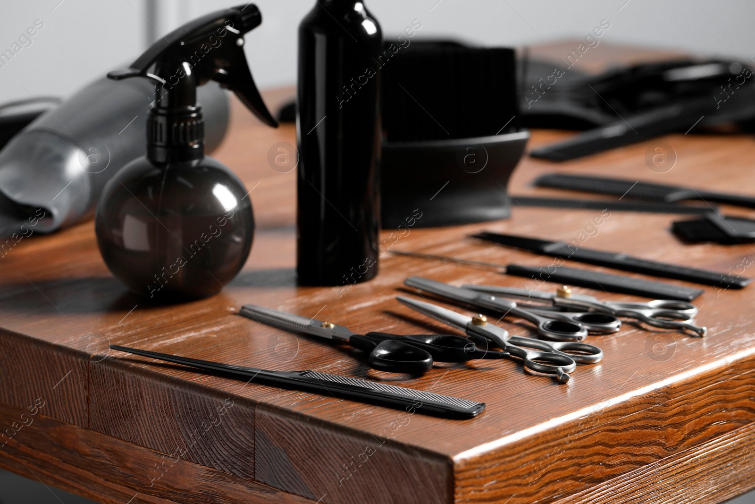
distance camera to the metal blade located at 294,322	28.6in
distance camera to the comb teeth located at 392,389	25.3in
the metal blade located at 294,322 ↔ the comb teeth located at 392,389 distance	4.0in
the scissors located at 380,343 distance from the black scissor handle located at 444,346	1.4in
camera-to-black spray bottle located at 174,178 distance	29.4in
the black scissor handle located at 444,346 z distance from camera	27.2in
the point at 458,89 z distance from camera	37.2in
